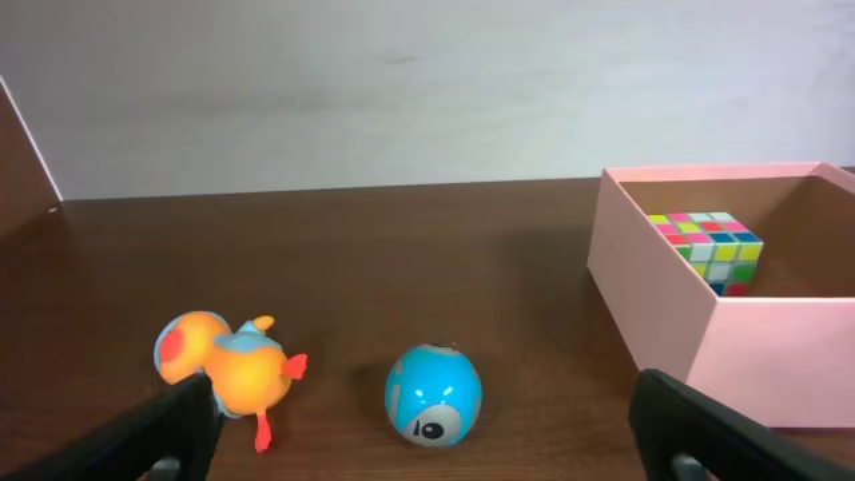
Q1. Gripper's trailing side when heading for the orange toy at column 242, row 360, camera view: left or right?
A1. Right

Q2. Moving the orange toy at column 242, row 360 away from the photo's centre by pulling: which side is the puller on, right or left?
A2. Left

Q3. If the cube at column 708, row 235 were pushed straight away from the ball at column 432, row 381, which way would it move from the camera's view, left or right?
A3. Right

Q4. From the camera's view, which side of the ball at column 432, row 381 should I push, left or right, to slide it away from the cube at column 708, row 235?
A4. Right

